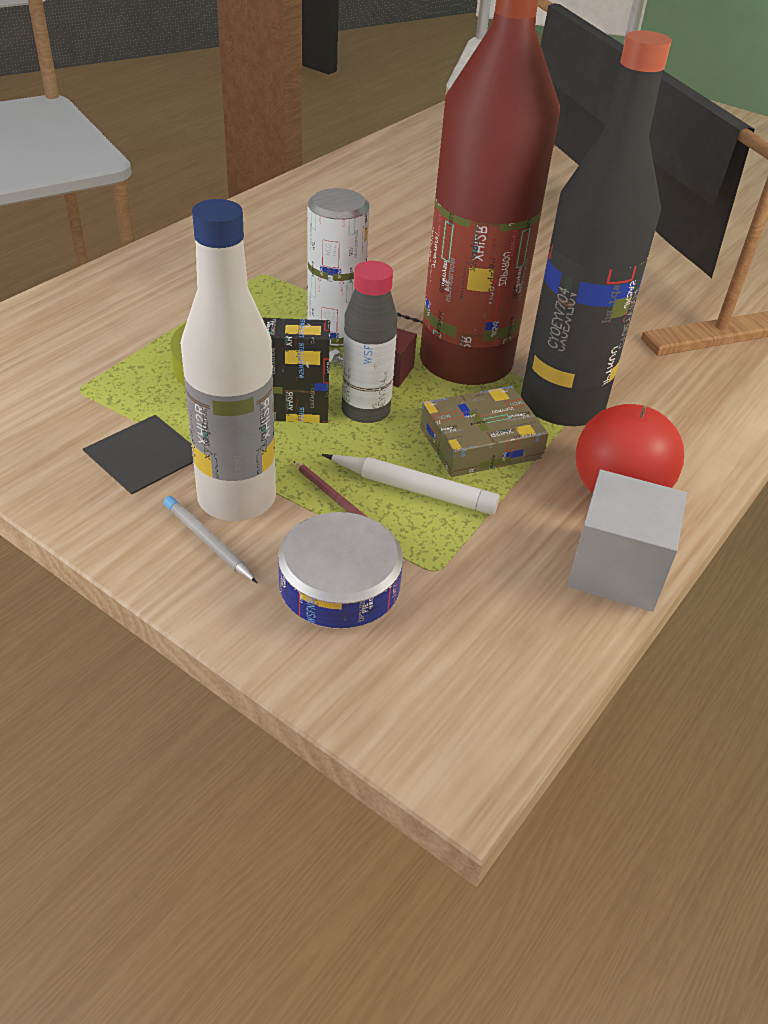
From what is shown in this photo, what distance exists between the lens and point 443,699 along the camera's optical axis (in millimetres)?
594

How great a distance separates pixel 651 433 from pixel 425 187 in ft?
1.898

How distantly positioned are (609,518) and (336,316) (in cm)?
34.0

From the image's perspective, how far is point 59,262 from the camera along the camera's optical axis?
2.397 meters

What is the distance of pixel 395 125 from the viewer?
1.269 meters

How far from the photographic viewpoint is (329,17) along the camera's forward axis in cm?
335.9

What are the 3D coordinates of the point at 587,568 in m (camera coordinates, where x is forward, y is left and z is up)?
(0.651, -0.142, -0.039)

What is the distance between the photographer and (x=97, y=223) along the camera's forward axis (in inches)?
100.75

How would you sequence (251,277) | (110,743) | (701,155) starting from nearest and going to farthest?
(701,155) < (251,277) < (110,743)

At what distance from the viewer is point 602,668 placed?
0.619m

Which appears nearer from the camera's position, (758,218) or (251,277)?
(758,218)

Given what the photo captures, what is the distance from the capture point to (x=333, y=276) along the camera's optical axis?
32.16 inches

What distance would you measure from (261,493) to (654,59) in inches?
15.78

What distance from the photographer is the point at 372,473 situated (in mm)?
729

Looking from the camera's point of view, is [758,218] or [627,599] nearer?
[627,599]

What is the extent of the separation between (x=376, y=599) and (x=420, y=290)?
44.7 centimetres

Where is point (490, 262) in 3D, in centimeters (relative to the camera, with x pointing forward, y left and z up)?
(75.7, -8.6, 20.2)

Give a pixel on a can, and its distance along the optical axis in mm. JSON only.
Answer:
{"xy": [334, 254], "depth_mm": 802}
